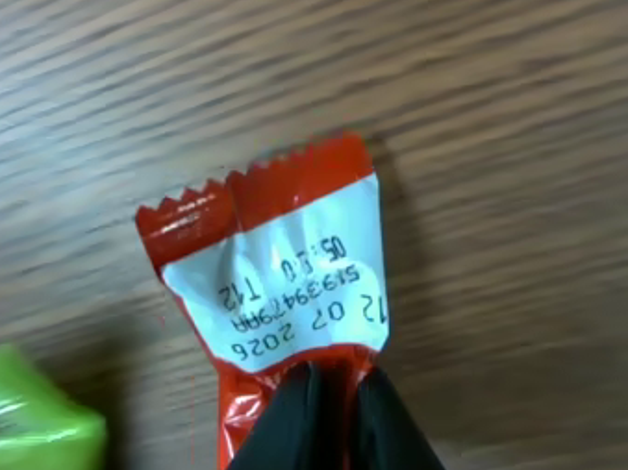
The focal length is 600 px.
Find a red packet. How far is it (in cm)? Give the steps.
Location: (262, 243)
Endpoints: (197, 331), (383, 268)
Span in pixels = sqrt((383 - 197)^2 + (331 - 268)^2) = 196 px
Actual span ≈ 3.0 cm
Depth = focal length * actual span / span in pixels = 600 * 3.0 / 196 = 9.2 cm
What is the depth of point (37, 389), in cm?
9.0
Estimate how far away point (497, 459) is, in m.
0.096
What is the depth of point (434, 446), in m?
0.097
